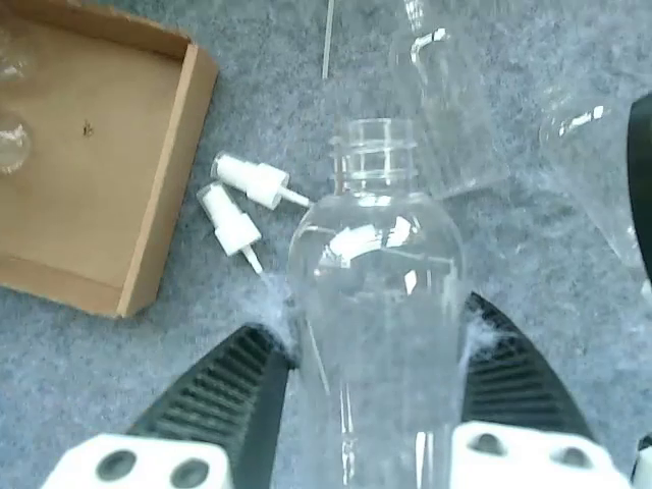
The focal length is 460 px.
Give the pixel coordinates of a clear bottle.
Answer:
(377, 266)

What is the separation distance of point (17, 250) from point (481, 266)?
282 mm

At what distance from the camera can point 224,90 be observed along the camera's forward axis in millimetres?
272

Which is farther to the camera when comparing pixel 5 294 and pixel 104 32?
pixel 5 294

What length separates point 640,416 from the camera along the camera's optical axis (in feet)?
0.879

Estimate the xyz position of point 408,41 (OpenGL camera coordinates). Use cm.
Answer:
(4.7, 11.5, -26.3)

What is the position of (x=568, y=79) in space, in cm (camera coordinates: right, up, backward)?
(13.6, 9.2, -25.8)

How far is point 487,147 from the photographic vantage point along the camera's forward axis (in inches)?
10.35

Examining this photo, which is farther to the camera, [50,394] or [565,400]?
[50,394]

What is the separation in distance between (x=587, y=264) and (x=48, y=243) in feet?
1.054

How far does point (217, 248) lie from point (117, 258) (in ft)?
0.204

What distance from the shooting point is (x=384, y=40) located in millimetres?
264

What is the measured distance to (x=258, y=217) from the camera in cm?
27.6

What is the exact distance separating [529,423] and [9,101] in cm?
32.5

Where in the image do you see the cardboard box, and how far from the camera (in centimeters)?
(167, 173), 23.6 centimeters

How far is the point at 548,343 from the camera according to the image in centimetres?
26.9

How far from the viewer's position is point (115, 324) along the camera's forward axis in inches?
11.30

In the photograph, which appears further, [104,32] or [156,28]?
[104,32]

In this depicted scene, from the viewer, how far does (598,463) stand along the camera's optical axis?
6.7 cm
